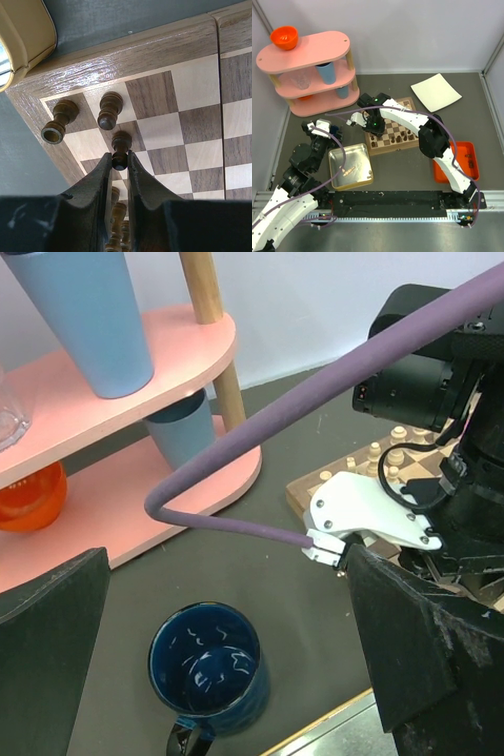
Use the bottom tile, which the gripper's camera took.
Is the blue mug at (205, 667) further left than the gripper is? yes
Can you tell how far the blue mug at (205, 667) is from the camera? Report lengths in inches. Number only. 14.9
